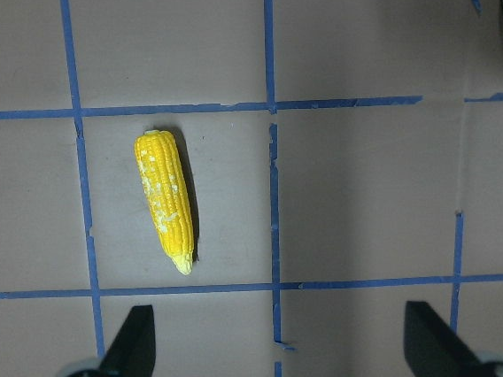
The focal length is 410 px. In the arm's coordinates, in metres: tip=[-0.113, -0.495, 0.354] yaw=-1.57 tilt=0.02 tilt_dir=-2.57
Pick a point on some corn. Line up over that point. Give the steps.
Corn: at (156, 147)
Where the gripper would land: (252, 174)
Error right in the picture ≈ -0.109 m
Error up in the picture ≈ 0.040 m
Picture right, in the arm's axes = (cos(yaw), sin(yaw)) = (cos(-1.57), sin(-1.57)) = (0.001, -1.000)
Picture up, in the arm's axes = (-sin(yaw), cos(yaw)) = (1.000, 0.001)
Move = error right * picture right + error up * picture up = -0.109 * (0.001, -1.000) + 0.040 * (1.000, 0.001) = (0.040, 0.109) m
New position = tip + move = (-0.113, -0.495) + (0.040, 0.109) = (-0.073, -0.386) m
Length of the move = sqrt(0.040^2 + 0.109^2) = 0.116 m
Lined up before moving (within 0.02 m)? 0.116 >= 0.02, so no
